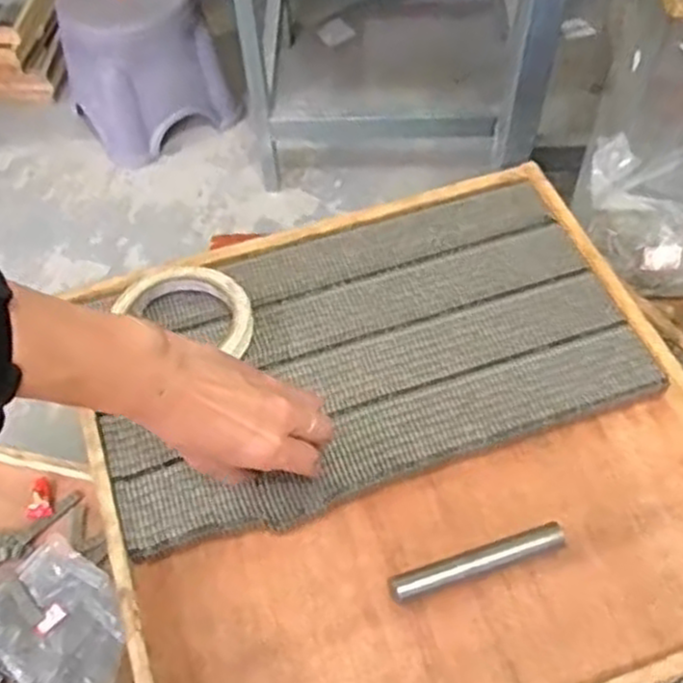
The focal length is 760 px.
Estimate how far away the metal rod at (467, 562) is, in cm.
47.0
